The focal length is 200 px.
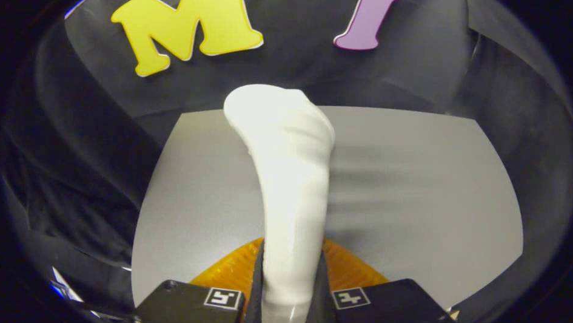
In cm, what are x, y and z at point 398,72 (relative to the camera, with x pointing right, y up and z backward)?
(35.2, 32.8, -49.8)

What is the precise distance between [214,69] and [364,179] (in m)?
0.48

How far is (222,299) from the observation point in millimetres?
59

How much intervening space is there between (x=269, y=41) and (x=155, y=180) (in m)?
0.44

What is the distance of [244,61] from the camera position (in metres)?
0.46

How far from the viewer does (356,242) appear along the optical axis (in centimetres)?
16.8

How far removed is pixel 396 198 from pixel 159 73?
59.7 centimetres

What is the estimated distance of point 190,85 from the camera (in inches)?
18.76

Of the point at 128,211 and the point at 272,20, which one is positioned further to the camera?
the point at 272,20

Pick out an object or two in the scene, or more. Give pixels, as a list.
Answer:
- white plastic garment steamer [287,184]

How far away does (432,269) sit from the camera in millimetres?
136

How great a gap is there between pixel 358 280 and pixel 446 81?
71.2 cm

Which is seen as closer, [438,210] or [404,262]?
[404,262]

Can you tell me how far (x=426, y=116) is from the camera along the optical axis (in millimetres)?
277

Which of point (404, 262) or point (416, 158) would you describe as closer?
point (404, 262)

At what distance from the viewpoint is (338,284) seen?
8.0cm

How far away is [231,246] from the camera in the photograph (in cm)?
17.5

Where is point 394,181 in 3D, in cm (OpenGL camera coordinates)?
(12.5, -2.5, -20.5)
